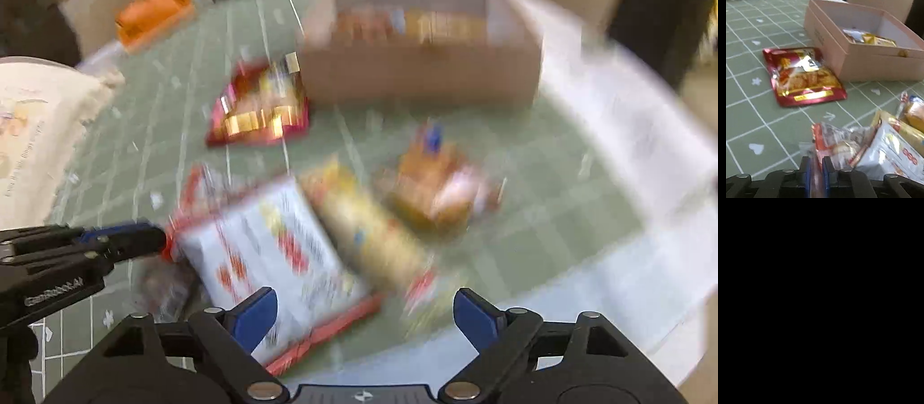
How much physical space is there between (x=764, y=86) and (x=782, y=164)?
4.62 inches

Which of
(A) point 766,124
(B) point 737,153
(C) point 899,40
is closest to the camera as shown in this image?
(B) point 737,153

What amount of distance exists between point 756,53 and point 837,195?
0.28 metres

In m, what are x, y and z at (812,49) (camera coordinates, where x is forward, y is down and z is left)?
(0.334, -0.081, 0.020)

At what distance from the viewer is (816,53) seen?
0.33 m

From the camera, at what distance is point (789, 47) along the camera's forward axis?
1.164 feet

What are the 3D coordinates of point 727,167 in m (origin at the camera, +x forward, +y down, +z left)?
(0.172, 0.064, 0.091)

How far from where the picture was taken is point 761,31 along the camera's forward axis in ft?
1.24

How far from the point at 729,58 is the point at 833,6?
0.25 metres

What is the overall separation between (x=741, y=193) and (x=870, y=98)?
0.820ft

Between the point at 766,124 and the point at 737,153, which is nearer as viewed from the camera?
the point at 737,153

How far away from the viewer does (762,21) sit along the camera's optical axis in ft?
1.36

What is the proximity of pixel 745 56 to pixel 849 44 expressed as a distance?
16.0cm

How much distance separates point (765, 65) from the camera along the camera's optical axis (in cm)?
29.9

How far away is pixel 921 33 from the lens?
6.313ft

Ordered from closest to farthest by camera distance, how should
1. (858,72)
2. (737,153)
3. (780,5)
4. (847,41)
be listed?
1. (737,153)
2. (847,41)
3. (858,72)
4. (780,5)

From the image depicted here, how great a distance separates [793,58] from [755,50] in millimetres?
74

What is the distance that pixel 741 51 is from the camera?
315 millimetres

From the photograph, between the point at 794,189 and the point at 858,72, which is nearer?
the point at 794,189

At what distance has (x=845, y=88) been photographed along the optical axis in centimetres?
29.8

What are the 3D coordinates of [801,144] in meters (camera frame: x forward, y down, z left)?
(0.212, 0.048, 0.025)

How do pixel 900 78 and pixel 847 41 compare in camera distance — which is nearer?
pixel 847 41

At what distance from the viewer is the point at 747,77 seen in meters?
0.27
